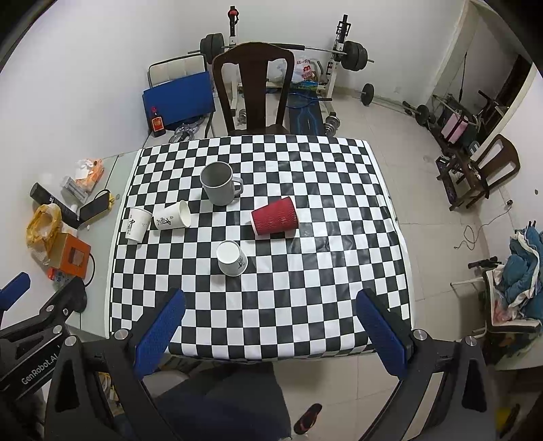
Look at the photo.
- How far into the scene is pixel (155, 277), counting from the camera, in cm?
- 48.8 centimetres from the camera.
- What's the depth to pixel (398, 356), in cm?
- Around 6.1 centimetres.
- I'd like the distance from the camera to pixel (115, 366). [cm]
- That's 4.5 centimetres.
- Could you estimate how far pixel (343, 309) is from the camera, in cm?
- 47.4 centimetres, roughly.
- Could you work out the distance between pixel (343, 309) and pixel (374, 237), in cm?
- Around 22.4 centimetres.
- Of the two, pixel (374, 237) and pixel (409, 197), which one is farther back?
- pixel (409, 197)
